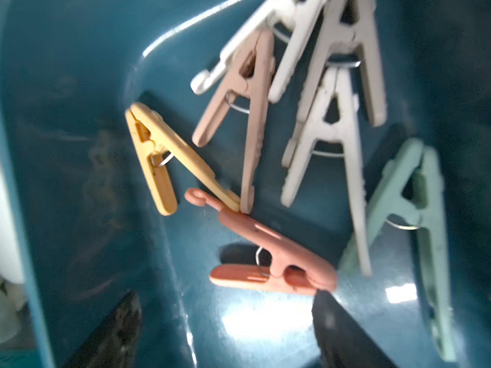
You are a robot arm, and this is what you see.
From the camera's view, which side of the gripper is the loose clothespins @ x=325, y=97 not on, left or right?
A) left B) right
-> A) left
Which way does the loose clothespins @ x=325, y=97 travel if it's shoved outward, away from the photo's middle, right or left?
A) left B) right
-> B) right
